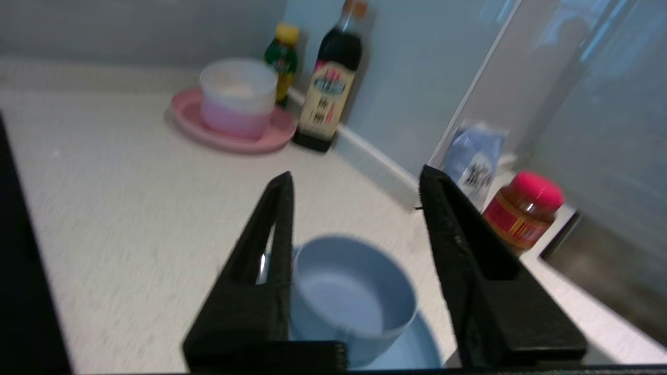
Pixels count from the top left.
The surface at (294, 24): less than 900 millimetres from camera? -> yes
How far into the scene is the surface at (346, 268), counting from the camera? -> 335 millimetres
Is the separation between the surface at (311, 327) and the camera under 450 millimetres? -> yes
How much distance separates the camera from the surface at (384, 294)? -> 320 millimetres
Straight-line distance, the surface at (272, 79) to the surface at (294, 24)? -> 186 millimetres
